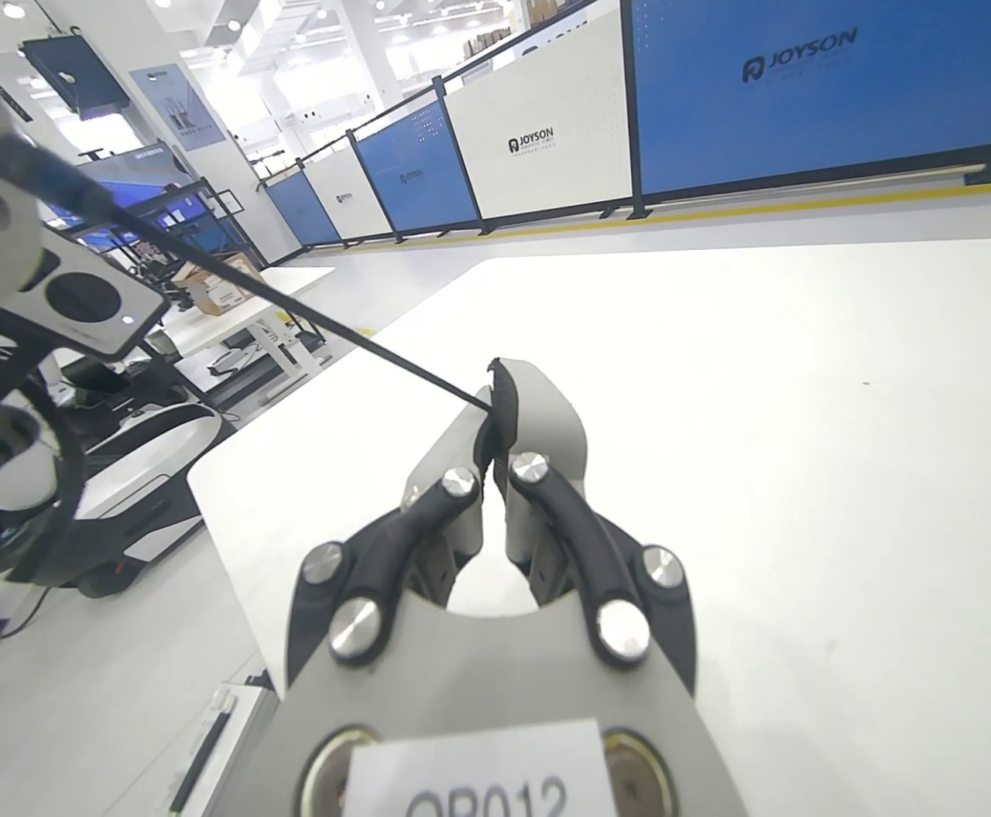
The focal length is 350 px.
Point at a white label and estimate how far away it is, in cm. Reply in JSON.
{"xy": [548, 770], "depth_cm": 4.4}
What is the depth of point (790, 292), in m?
0.34
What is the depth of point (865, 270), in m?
0.32
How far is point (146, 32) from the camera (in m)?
2.85
